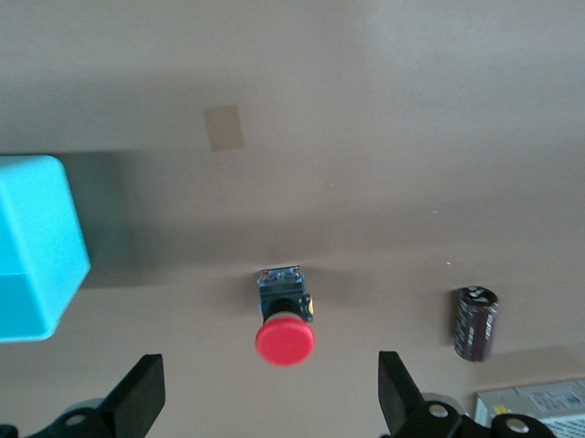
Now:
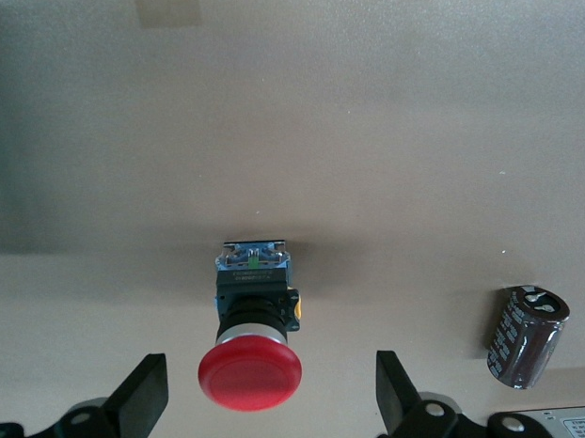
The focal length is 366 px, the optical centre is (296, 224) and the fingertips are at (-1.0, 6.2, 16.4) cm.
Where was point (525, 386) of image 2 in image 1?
[482, 360]
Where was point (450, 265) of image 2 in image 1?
[413, 276]
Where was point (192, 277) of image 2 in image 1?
[240, 296]
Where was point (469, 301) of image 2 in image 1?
[432, 301]
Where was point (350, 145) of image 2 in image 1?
[335, 203]
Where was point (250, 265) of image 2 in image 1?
[279, 282]
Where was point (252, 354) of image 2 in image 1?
[285, 326]
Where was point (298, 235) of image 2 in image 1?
[308, 262]
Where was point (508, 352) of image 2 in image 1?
[464, 335]
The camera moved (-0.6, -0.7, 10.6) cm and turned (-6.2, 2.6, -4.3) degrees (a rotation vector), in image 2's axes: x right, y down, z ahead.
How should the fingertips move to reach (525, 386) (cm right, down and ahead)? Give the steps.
Match in image 1: (482, 360)
Lens distortion: small
With the camera's turn undone = (482, 360) rotated by (6.2, -2.6, 4.3) degrees = (447, 326)
Disparity in x = 447 - 525 = -78 px
Pixels from centre = 447 - 296 = 151 px
Depth = (focal length × move right - pixels from centre × move ahead) / disparity = (366 × (-0.6) - 151 × 10.6) / (-78) = (-219.6 - 1600.6) / (-78) = -1820.2 / (-78) = 23.3 cm
Right of the camera ≈ 14.8 cm
Down from the camera ≈ 10.5 cm
Offset = (right, down, depth) - fingertips = (14.8, 10.5, 23.3) - (-1.0, 6.2, 16.4) = (15.8, 4.3, 6.9) cm
Would closing now pinch that exact spot? no
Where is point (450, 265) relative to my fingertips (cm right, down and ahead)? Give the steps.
Match in image 1: (413, 276)
Lens distortion: small
With the camera's turn undone = (413, 276) rotated by (6.2, -2.6, 4.3) degrees = (391, 243)
Disparity in x = 391 - 450 = -59 px
Pixels from centre = 391 - 296 = 95 px
Depth = (focal length × move right - pixels from centre × move ahead) / disparity = (366 × (-0.6) - 95 × 10.6) / (-59) = (-219.6 - 1007) / (-59) = -1226.6 / (-59) = 20.8 cm
Right of the camera = (x - centre x) × depth / focal length = (450 - 296) × 20.8 / 366 = 8.8 cm
Down from the camera = (y - centre y) × depth / focal length = (265 - 224) × 20.8 / 366 = 2.3 cm
Offset = (right, down, depth) - fingertips = (8.8, 2.3, 20.8) - (-1.0, 6.2, 16.4) = (9.8, -3.9, 4.4) cm
Would closing now pinch that exact spot? no
